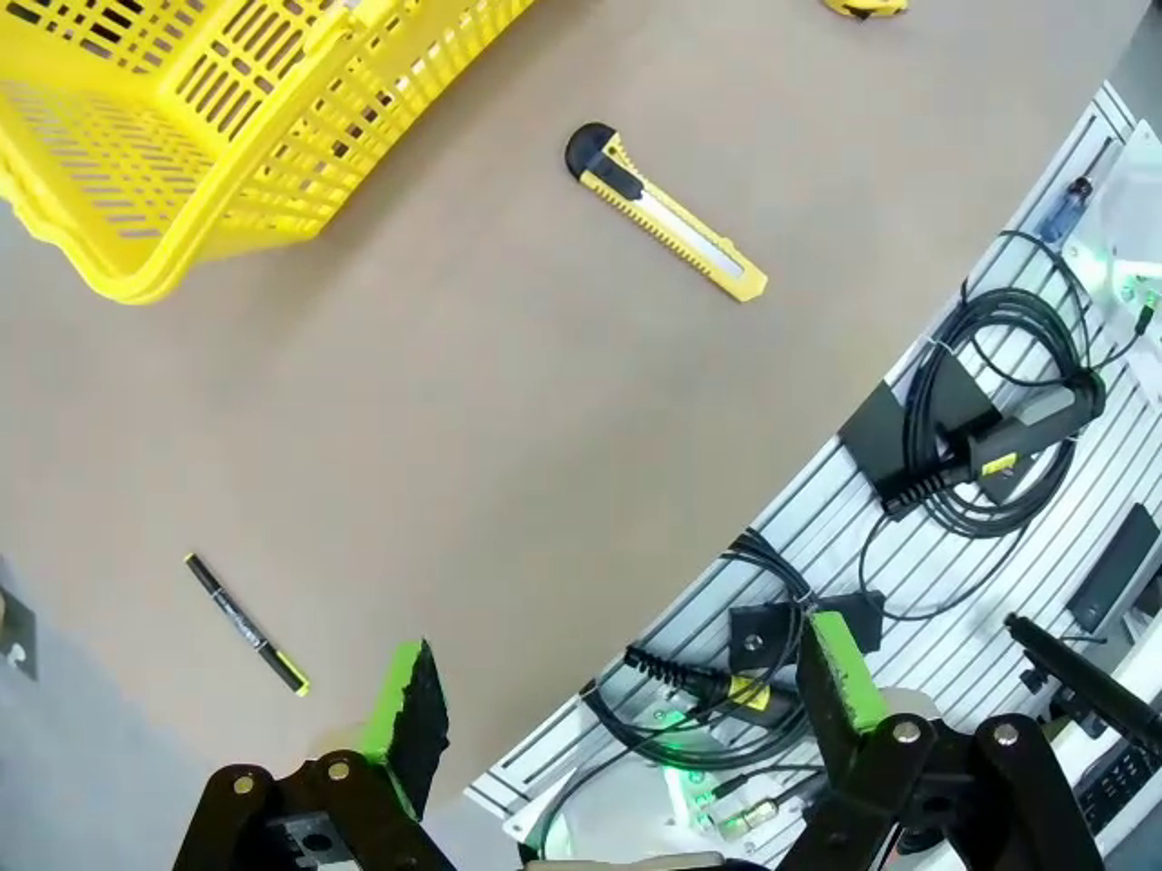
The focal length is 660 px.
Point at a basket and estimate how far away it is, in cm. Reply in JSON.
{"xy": [182, 127], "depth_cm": 35.5}
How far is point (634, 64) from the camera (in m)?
0.360
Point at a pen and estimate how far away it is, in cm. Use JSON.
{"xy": [246, 625], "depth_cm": 43.1}
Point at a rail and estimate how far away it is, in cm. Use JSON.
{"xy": [839, 514], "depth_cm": 55.7}
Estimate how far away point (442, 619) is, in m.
0.427
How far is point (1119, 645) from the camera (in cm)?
55.8
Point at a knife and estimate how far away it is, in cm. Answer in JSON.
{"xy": [663, 215], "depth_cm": 37.1}
